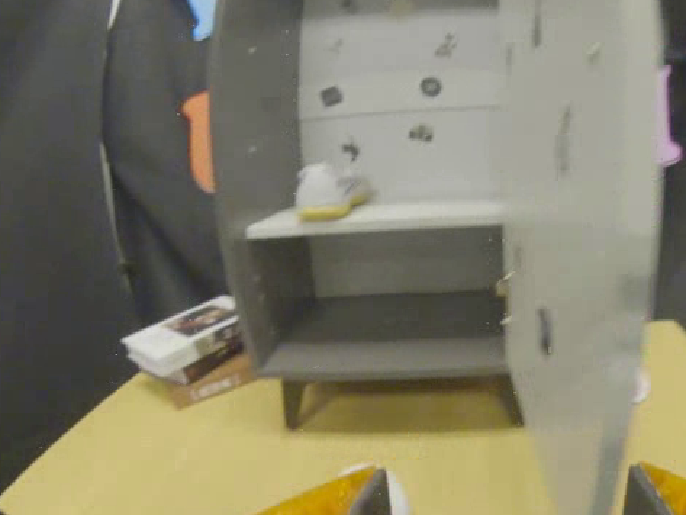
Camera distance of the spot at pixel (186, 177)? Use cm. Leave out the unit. 116.1
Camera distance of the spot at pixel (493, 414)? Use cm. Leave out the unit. 64.9
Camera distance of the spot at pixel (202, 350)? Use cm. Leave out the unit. 79.7
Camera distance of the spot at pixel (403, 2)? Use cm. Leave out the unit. 73.0
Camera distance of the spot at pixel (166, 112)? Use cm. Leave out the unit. 114.7
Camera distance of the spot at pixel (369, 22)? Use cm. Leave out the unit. 75.2
